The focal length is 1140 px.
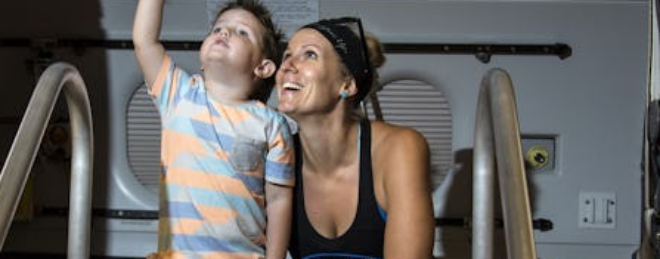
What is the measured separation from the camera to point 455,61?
493 centimetres

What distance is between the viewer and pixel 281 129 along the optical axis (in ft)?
9.96

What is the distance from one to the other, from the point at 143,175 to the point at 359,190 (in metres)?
2.15

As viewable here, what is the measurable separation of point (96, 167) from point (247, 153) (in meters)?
2.12

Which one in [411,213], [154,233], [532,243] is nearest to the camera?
[532,243]

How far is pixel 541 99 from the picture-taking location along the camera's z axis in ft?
16.2

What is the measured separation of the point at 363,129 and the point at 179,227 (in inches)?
22.6

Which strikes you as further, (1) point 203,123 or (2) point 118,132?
(2) point 118,132

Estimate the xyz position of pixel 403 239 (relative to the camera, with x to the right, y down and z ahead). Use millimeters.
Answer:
(179, 267, 2806)

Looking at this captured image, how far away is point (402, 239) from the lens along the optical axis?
111 inches

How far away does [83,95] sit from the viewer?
2.93 meters

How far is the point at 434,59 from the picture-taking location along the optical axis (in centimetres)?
493

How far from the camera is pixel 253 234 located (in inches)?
117

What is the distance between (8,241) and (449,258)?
192 cm

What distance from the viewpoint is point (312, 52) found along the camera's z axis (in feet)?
10.0

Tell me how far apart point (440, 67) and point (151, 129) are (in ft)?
4.20

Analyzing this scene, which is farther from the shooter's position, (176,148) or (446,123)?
(446,123)

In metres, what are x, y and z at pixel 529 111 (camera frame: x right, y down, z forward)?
(0.84, -0.07, 4.94)

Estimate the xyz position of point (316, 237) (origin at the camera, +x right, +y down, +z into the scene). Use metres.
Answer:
(-0.04, 0.29, 3.04)

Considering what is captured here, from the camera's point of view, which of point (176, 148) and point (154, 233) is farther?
point (154, 233)

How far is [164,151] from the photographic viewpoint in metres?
3.02

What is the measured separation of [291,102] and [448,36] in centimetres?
200

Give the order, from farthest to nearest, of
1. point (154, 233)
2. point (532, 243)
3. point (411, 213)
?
1. point (154, 233)
2. point (411, 213)
3. point (532, 243)
